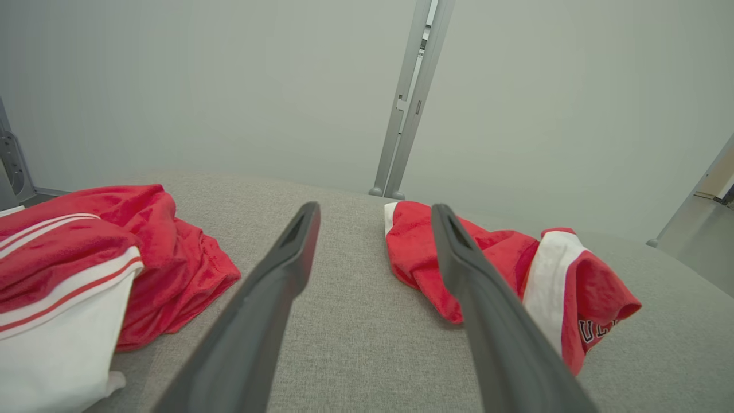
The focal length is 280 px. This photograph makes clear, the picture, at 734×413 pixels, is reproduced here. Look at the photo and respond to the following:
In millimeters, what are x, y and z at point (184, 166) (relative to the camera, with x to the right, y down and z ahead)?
(-498, -86, 765)

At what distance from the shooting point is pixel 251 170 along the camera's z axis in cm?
77.8

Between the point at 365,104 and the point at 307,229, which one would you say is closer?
the point at 307,229

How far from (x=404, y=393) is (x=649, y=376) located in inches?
10.27

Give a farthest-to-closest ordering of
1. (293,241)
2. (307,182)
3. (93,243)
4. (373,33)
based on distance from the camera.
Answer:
(307,182) → (373,33) → (93,243) → (293,241)

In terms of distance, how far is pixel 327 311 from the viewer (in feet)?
0.835

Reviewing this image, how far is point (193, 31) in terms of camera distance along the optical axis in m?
0.618

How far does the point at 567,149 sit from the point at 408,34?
0.548 metres

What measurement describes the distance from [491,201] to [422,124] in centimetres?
32.9

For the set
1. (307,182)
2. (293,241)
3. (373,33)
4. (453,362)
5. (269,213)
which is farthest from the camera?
(307,182)

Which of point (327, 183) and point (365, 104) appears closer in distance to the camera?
point (365, 104)

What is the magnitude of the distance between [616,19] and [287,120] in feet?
2.727

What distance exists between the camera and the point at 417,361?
23.1 cm

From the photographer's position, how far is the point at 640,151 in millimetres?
784

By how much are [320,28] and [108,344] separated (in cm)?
66.8

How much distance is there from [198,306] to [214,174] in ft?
0.937

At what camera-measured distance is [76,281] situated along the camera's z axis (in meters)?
0.164

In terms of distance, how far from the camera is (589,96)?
2.332 ft

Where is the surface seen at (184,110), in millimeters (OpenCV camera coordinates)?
(-456, -217, 697)

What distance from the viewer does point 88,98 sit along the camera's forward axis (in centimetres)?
67.1

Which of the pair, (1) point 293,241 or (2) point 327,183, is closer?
(1) point 293,241

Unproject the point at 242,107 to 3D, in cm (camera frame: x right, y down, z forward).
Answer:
(-31.0, -22.5, 70.1)

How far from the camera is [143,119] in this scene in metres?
0.702
